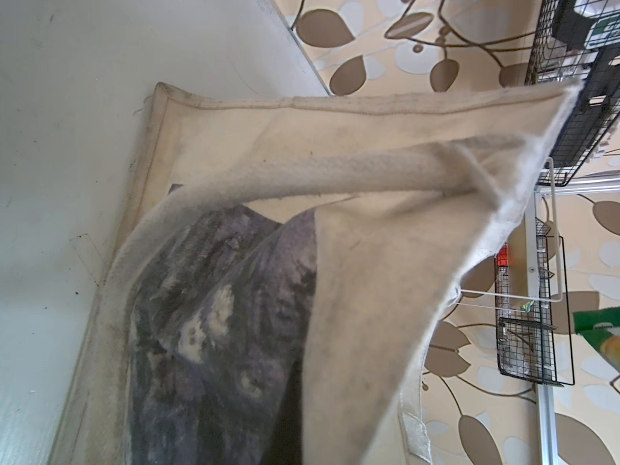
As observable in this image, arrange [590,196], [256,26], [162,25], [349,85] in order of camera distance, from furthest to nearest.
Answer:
[590,196]
[349,85]
[256,26]
[162,25]

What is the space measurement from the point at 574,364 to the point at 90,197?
3.234 ft

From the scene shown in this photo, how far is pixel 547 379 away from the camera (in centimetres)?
61.7

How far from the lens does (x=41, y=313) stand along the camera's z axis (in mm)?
186

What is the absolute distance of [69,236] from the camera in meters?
0.199

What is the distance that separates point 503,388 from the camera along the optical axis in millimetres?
685

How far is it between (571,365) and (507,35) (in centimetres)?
71.5

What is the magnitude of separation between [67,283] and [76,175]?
77mm

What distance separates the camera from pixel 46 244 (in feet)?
0.620

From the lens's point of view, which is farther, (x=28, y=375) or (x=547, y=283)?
(x=547, y=283)

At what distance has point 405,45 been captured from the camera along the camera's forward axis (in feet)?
1.493

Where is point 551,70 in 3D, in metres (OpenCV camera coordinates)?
(0.272, -0.171, 0.287)

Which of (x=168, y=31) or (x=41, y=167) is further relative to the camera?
(x=168, y=31)

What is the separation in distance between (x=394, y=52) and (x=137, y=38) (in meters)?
0.414

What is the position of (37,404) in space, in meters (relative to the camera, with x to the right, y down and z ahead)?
(-0.192, 0.113, 0.184)

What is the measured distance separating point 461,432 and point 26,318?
93.5cm

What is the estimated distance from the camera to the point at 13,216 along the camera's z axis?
176 millimetres

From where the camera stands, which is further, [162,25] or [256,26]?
[256,26]

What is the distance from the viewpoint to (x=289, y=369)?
86 millimetres

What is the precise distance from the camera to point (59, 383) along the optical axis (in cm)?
19.3

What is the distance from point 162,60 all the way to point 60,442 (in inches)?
12.34

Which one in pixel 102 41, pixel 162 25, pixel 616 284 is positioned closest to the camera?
pixel 102 41

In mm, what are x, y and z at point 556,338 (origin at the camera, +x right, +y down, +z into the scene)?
(627, 252, 647)
